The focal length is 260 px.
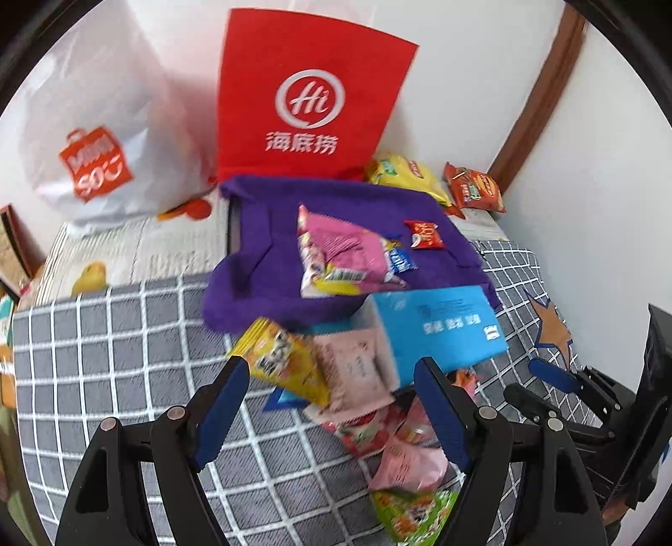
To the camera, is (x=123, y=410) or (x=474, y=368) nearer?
(x=123, y=410)

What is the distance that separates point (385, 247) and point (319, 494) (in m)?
0.241

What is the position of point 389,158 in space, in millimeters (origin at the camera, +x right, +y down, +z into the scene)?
(101, -218, 451)

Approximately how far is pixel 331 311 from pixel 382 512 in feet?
0.620

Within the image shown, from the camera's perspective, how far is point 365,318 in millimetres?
239

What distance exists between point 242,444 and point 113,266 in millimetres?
251

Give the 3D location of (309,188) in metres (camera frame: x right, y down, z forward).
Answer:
(-0.038, -0.123, 0.363)

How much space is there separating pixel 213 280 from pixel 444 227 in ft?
1.143

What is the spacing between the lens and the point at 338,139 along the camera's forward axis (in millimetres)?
327

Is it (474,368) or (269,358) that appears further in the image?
(474,368)

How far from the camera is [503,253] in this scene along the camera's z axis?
45.2 centimetres

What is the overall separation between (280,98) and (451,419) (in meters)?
0.340

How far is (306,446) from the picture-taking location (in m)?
0.179

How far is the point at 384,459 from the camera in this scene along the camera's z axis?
17.1cm

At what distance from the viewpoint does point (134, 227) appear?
27.1 centimetres

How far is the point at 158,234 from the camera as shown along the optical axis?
274 millimetres

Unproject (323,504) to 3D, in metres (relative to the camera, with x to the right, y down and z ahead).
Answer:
(-0.009, 0.185, 0.147)

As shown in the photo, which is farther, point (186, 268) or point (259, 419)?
point (186, 268)

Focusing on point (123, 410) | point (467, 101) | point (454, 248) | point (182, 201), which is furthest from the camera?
point (467, 101)

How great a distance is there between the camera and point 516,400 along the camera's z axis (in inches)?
5.74

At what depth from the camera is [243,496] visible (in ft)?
0.451

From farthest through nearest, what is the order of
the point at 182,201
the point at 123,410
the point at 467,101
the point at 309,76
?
the point at 467,101
the point at 182,201
the point at 309,76
the point at 123,410

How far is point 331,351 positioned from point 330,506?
0.454ft
